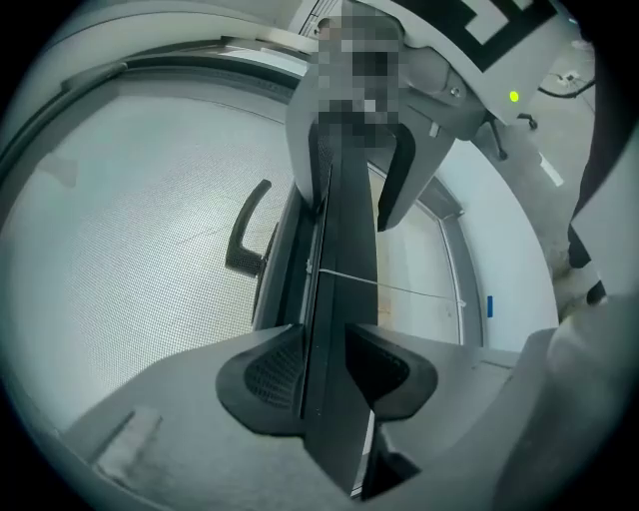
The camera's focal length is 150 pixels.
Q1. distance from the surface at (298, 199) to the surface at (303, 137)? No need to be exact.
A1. I get 6 cm.

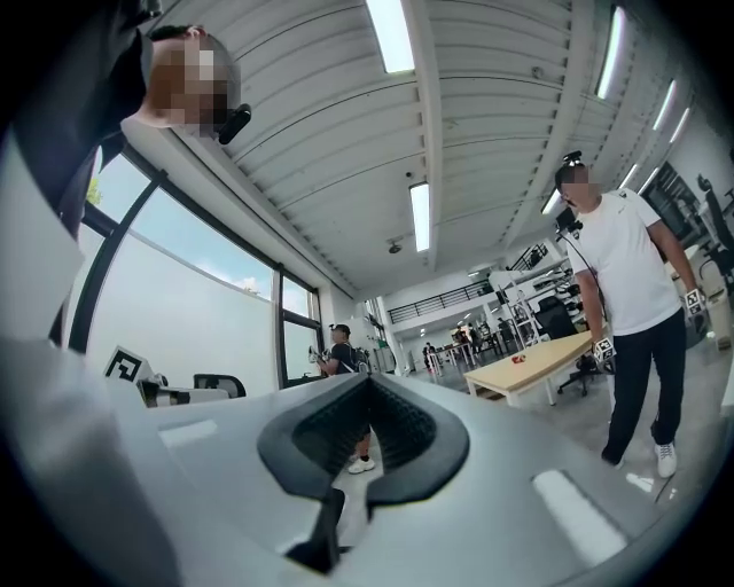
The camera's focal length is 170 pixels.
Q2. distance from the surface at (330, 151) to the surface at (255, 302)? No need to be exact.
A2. I get 167 cm.

